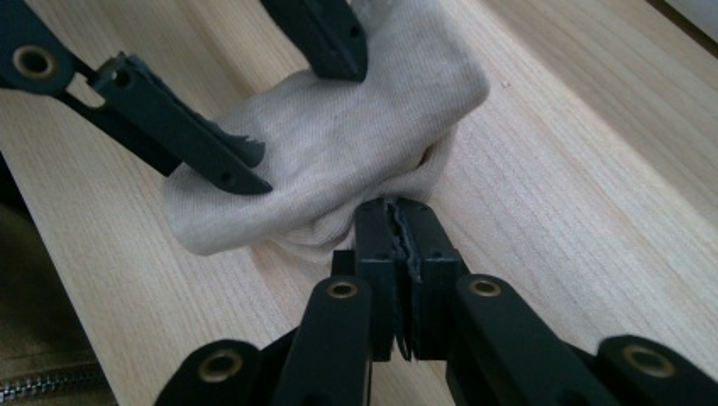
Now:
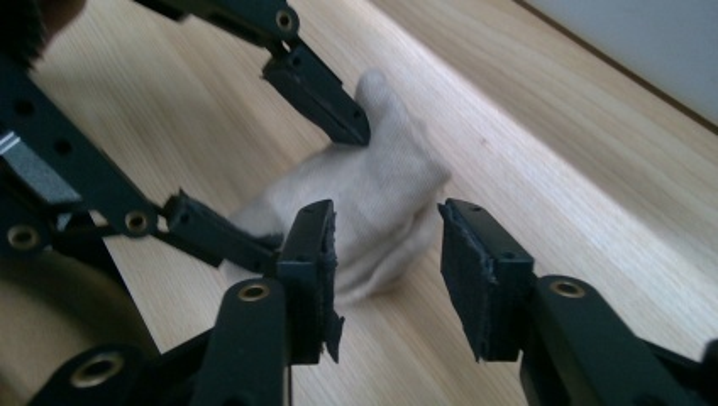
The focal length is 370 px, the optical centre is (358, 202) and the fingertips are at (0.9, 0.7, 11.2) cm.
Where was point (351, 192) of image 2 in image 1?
[351, 113]
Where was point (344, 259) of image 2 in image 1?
[333, 199]
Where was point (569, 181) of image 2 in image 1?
[602, 139]
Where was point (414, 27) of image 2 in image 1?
out of view
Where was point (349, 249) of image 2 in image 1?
[343, 185]
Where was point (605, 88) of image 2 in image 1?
[652, 38]
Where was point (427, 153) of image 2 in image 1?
[465, 54]
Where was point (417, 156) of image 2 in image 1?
[450, 59]
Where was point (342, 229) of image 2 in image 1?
[335, 159]
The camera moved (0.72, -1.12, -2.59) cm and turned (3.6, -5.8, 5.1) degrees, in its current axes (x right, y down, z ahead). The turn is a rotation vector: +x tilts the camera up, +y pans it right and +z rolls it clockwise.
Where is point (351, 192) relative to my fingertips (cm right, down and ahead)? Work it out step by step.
Match in image 1: (351, 113)
Lens distortion: small
With the camera's turn undone = (351, 113) rotated by (-3.6, 5.8, -5.1) degrees = (382, 136)
Parallax in y = 136 − 192 = -56 px
Pixels from centre = 136 − 202 = -66 px
Depth = (focal length × move down − pixels from centre × move ahead) / parallax = (370 × (-1.12) − (-66) × (-2.59)) / (-56) = (-414.4 − 170.94) / (-56) = -585.34 / (-56) = 10.5 cm
Right of the camera = (x − centre x) × depth / focal length = (351 − 358) × 10.5 / 370 = -0.2 cm
Down from the camera = (y − centre y) × depth / focal length = (192 − 202) × 10.5 / 370 = -0.3 cm
Offset = (right, down, depth) − fingertips = (-0.2, -0.3, 10.5) − (0.9, 0.7, 11.2) = (-1.1, -1.0, -0.7) cm
Would closing now pinch that exact spot? maybe
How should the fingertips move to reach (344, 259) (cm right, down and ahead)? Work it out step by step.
Match in image 1: (333, 199)
Lens distortion: small
With the camera's turn undone = (333, 199) rotated by (-3.6, 5.8, -5.1) degrees = (371, 223)
Parallax in y = 223 − 259 = -36 px
Pixels from centre = 223 − 202 = 21 px
Depth = (focal length × move down − pixels from centre × move ahead) / parallax = (370 × (-1.12) − 21 × (-2.59)) / (-36) = (-414.4 − (-54.39)) / (-36) = -360.01 / (-36) = 10.0 cm
Right of the camera = (x − centre x) × depth / focal length = (344 − 358) × 10.0 / 370 = -0.4 cm
Down from the camera = (y − centre y) × depth / focal length = (259 − 202) × 10.0 / 370 = 1.5 cm
Offset = (right, down, depth) − fingertips = (-0.4, 1.5, 10.0) − (0.9, 0.7, 11.2) = (-1.3, 0.8, -1.2) cm
Would closing now pinch that exact spot? yes
